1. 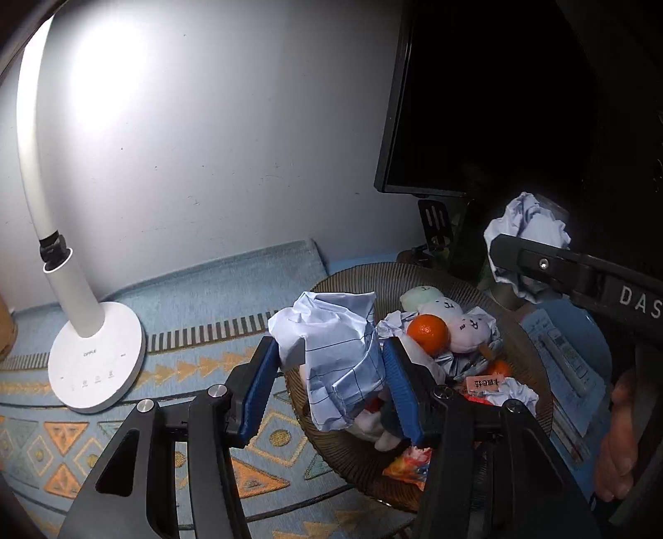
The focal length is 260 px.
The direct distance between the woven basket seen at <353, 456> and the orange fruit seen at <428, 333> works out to 116 mm.
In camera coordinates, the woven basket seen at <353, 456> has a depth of 151 mm.
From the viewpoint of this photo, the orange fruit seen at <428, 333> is 198 mm away.
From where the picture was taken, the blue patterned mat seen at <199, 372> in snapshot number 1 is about 226 mm away.
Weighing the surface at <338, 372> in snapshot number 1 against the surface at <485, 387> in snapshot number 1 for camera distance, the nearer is the surface at <338, 372> in snapshot number 1.
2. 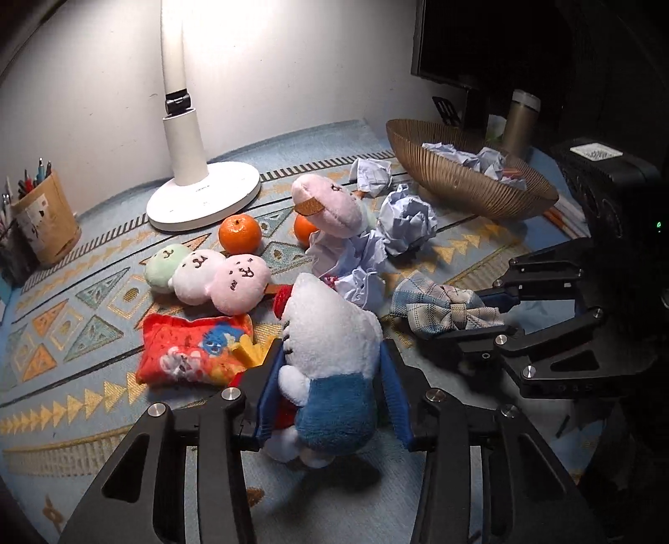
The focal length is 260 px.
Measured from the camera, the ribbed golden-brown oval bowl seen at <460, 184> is 228 mm away.
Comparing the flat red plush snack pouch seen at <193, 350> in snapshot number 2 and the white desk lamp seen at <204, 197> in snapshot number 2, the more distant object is the white desk lamp.
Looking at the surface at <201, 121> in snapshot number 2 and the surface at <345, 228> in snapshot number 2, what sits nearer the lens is the surface at <345, 228> in snapshot number 2.
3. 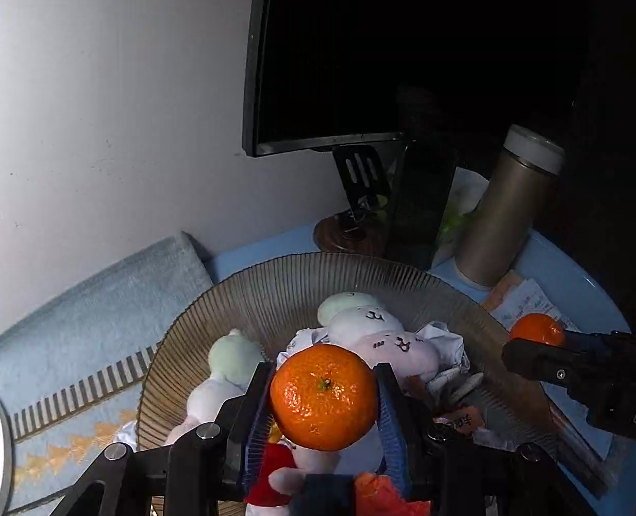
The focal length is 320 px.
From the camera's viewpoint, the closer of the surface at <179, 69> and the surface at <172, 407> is the surface at <172, 407>.
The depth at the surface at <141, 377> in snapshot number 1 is 202 mm.
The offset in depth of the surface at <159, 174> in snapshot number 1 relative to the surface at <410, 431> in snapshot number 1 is 157 mm.
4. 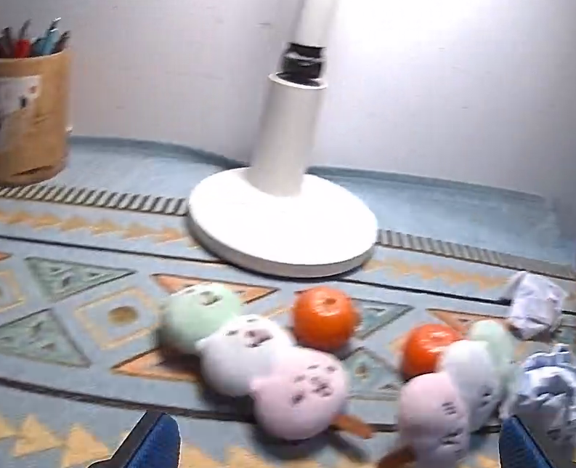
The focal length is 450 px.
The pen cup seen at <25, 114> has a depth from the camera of 338 mm.
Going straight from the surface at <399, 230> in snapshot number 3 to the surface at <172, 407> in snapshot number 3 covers 254 mm.
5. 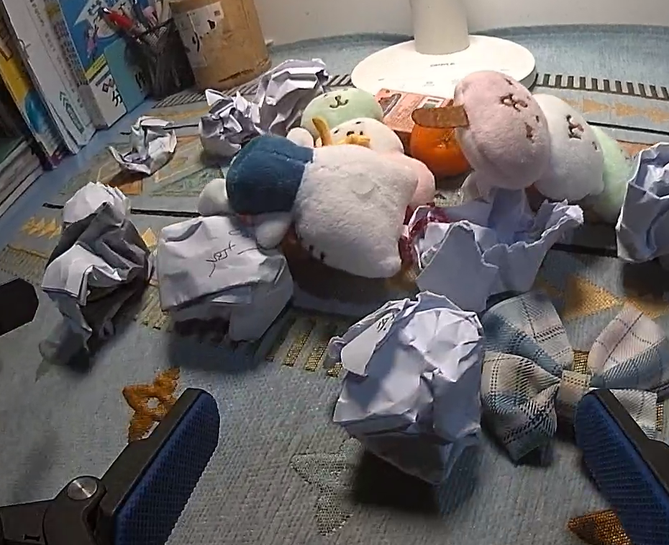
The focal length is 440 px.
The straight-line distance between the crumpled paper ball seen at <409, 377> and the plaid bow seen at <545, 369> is 53 mm.
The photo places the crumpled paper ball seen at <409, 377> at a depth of 117 mm.
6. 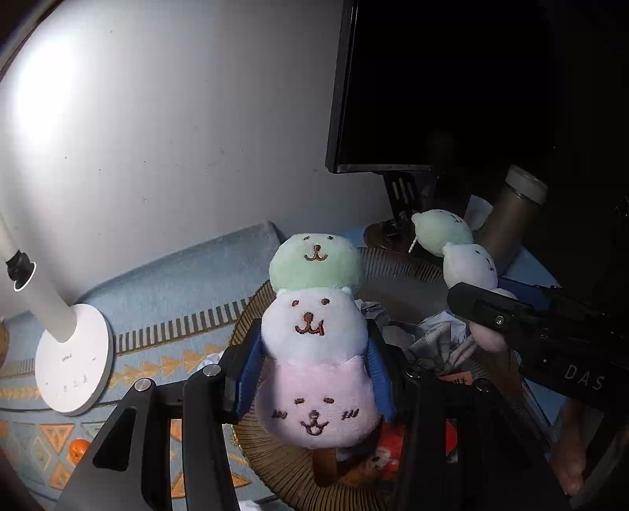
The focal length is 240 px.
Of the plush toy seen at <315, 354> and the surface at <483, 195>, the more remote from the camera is the surface at <483, 195>.
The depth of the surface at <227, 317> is 265 mm.
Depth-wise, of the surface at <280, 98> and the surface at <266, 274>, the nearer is the surface at <280, 98>.
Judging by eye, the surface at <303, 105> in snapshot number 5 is 301 mm from the camera.
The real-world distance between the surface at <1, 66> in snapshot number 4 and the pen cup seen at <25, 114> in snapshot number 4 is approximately 51 mm.
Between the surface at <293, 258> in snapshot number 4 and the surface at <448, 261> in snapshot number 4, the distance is 157 mm.
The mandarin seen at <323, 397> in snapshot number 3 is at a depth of 93 mm.
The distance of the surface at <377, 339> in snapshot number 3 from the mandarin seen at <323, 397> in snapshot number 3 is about 97 mm.
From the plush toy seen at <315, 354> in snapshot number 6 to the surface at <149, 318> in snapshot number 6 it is 256 mm.
